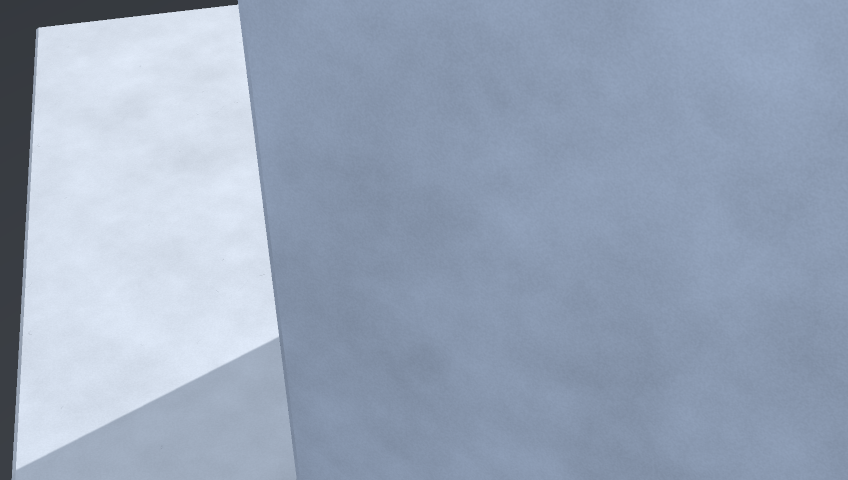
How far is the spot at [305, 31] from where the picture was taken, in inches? About 16.7 in from the camera.
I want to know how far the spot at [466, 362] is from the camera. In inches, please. I'd estimate 18.5 in.
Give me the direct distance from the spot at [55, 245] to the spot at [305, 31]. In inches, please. roughly 14.3 in
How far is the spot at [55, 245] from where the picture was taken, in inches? It's 29.4 in away.
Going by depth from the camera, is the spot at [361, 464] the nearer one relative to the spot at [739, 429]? No.
